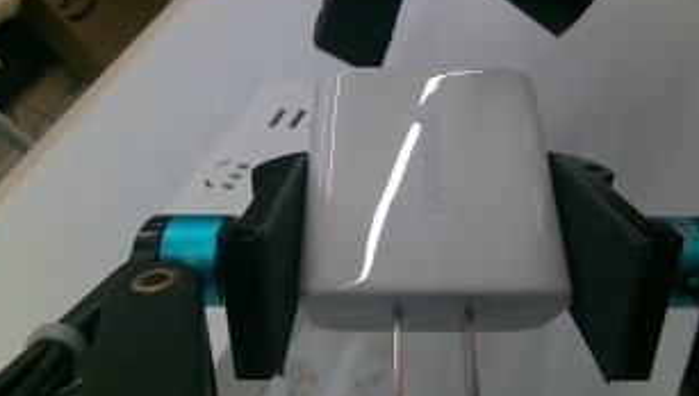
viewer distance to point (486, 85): 4in
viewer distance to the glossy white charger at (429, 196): 3in
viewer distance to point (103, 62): 99in
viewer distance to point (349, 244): 3in
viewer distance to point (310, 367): 8in
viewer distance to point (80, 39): 96in
